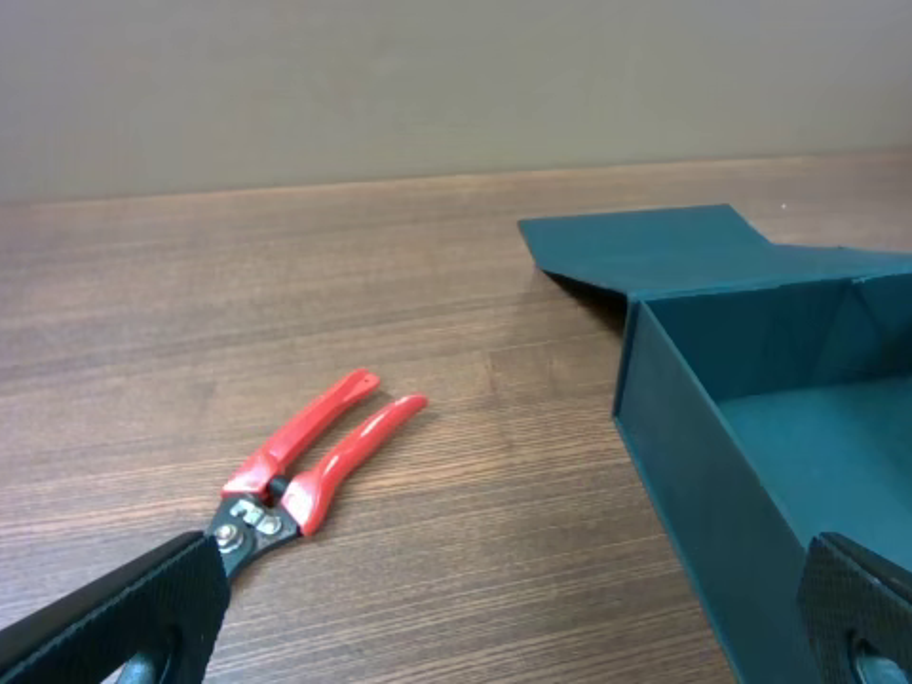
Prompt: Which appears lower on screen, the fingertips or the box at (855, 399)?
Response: the fingertips

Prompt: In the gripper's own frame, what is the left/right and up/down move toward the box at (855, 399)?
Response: right by 19.8 centimeters, down by 11.5 centimeters

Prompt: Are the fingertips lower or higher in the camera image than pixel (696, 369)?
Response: lower

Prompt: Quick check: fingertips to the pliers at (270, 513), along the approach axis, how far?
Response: 14.5 centimeters

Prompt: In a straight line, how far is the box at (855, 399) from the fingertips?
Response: 33.0 centimeters

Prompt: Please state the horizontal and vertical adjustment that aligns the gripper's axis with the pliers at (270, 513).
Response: left by 11.1 centimeters, down by 12.0 centimeters

